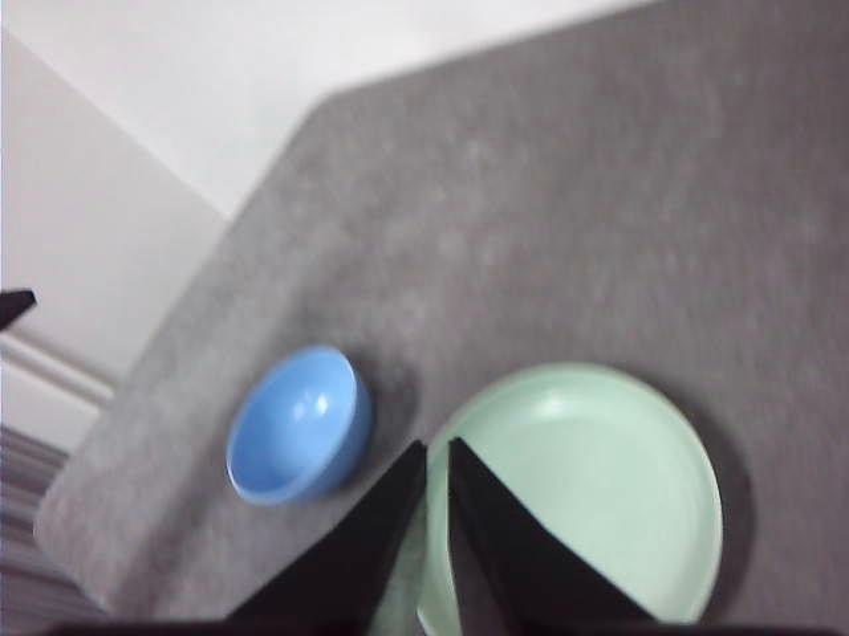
Compared with the jaws, is the blue bowl at x=299, y=424 on the left or the right?
Answer:
left
depth of the blue bowl at x=299, y=424
Measure in millimeters. Digits only.
Answer:
545
